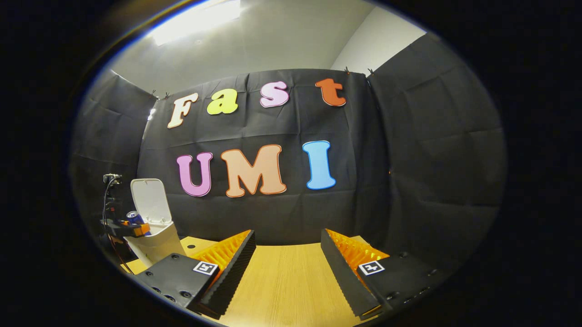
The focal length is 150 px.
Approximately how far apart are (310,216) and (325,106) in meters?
0.775

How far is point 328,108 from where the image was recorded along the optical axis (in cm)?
84.1

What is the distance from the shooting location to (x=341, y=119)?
84.2 cm

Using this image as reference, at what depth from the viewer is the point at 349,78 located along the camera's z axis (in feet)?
2.756

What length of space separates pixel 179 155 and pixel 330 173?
96.8 cm

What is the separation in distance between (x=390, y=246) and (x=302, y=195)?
751 millimetres

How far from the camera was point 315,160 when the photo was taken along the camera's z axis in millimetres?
824

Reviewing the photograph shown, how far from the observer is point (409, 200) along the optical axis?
64.6cm

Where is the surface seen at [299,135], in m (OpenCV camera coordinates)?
(0.063, -0.275, 0.832)

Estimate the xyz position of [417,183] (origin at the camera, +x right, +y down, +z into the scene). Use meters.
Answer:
(0.709, 0.039, 0.596)

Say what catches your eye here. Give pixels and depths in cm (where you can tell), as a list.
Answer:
- desktop (286, 281): 43.4 cm
- can (132, 217)
- bin (156, 243)

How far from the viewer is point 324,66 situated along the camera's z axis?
1722 mm

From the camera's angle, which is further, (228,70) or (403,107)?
(228,70)

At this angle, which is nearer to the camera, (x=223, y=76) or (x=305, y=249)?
(x=305, y=249)

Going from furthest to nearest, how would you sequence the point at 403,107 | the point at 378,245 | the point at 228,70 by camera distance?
1. the point at 228,70
2. the point at 378,245
3. the point at 403,107

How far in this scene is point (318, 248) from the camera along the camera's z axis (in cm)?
71.1

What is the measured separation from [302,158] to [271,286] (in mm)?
729

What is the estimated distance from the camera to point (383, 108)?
0.785 metres
